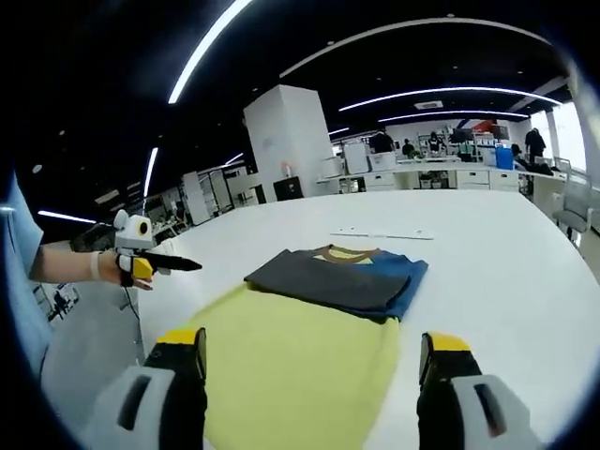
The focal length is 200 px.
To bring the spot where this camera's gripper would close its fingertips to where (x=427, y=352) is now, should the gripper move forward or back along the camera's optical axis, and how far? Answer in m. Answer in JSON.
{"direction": "back", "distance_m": 0.053}

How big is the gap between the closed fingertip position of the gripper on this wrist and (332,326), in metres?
0.136

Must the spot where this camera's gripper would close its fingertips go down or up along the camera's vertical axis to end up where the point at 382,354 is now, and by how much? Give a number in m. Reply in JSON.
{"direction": "down", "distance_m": 0.069}

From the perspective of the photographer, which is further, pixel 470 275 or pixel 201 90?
pixel 201 90

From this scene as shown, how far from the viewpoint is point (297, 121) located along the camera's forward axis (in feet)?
8.848

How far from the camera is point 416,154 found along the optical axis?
14.573 feet

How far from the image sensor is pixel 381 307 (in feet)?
0.784

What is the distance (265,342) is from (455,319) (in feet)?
0.835

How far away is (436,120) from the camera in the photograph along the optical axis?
455.9 centimetres

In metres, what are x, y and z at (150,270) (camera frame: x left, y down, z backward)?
(0.217, 0.040, -0.200)

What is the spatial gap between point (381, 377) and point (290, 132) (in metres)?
3.055

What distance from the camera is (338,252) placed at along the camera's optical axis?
447 millimetres

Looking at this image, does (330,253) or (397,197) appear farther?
(397,197)

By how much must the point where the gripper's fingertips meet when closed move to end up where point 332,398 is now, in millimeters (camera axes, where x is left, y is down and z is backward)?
(-10, 100, -20)

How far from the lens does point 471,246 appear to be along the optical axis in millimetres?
320

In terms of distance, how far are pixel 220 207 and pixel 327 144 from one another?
13.825 feet

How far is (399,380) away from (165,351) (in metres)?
0.198

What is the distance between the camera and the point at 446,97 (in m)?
3.483

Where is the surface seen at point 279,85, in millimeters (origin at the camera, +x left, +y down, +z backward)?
(491, -2435, -2379)

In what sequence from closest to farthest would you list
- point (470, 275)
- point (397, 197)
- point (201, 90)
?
point (470, 275), point (397, 197), point (201, 90)

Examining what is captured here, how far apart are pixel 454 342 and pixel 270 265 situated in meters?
0.408

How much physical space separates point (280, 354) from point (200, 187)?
668.5 centimetres

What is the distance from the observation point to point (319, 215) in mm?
836

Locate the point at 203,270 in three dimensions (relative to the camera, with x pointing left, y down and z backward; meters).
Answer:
(0.336, 0.094, -0.552)

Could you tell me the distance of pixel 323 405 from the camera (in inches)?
5.60

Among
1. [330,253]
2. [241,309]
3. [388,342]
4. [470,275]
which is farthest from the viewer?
[330,253]

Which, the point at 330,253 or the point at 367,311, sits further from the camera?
the point at 330,253
